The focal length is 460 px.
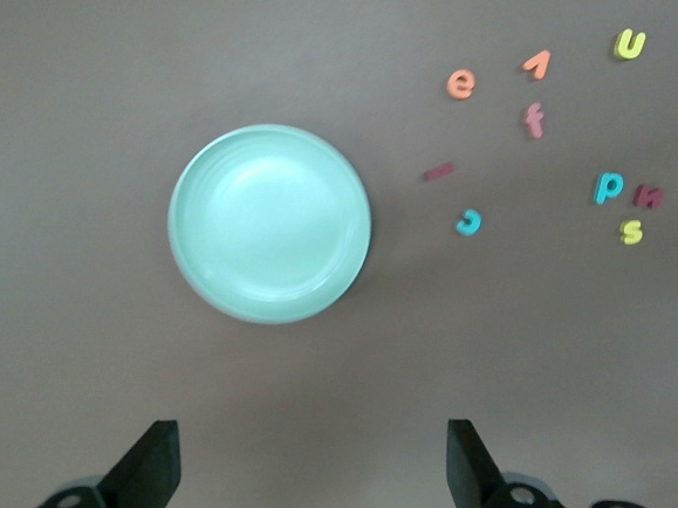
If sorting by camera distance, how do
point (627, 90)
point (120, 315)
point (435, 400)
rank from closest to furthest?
point (627, 90), point (120, 315), point (435, 400)

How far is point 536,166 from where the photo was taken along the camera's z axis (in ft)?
1.526

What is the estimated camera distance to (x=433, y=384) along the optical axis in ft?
1.721

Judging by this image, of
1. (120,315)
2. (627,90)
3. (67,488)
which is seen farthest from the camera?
(120,315)

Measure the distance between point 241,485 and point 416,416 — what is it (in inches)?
9.12

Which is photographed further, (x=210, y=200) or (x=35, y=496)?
(x=35, y=496)

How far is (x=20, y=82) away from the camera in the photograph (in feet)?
1.434

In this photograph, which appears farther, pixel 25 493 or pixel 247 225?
pixel 25 493

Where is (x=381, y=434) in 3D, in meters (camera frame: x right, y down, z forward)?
(0.051, 0.217, 0.540)

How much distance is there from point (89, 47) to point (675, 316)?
0.680m

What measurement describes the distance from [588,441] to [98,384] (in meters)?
0.588

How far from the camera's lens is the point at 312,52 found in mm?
435

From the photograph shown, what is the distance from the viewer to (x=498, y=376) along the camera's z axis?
523 millimetres

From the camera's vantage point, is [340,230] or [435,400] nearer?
[340,230]

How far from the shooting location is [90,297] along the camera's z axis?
0.492m

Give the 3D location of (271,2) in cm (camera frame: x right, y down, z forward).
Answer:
(-6.3, -23.5, 42.4)

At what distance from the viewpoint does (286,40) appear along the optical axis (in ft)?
1.417

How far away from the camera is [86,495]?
0.345ft

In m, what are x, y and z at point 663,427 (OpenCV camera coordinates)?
(0.397, 0.213, 0.544)

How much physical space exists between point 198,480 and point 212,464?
1.18 inches

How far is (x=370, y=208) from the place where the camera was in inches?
18.63

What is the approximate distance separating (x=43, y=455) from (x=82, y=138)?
0.380 metres

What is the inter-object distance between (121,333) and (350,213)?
0.287 meters
